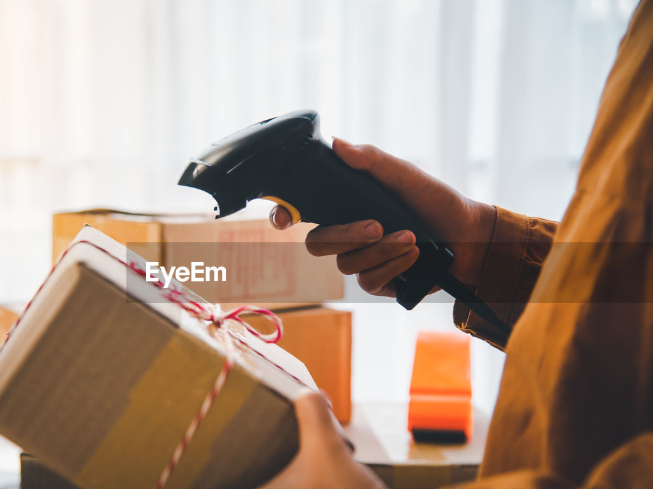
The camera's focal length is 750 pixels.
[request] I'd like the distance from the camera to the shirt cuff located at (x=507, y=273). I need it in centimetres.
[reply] 47.5 centimetres
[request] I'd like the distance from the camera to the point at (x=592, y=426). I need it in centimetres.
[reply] 29.6 centimetres
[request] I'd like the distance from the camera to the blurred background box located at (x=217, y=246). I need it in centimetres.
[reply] 57.9 centimetres
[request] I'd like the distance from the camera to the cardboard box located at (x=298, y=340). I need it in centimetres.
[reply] 61.4 centimetres
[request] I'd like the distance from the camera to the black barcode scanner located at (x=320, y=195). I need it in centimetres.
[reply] 44.6 centimetres
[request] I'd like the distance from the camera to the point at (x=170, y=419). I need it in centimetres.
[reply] 29.3 centimetres
